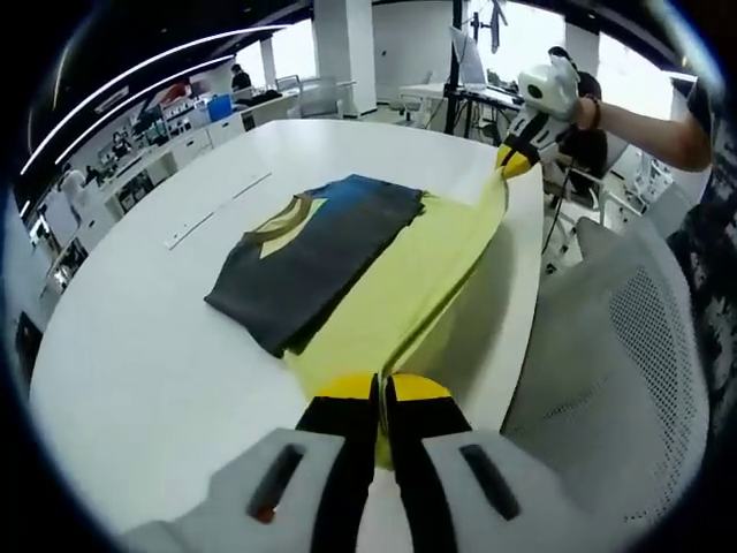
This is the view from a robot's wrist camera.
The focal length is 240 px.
the spot at pixel column 395, row 395 depth (from camera):
91 millimetres
point-to-point distance the spot at pixel column 538, row 297–the spot at pixel column 395, row 395:
255 millimetres
camera depth of the spot at pixel column 473, row 179:
437 millimetres
distance from camera to the spot at pixel column 354, row 181:
419 millimetres
farther of the spot at pixel column 386, row 137 and the spot at pixel column 419, row 182:
The spot at pixel column 386, row 137
distance between the spot at pixel column 354, row 181 and the spot at pixel column 363, row 112:
4509 millimetres
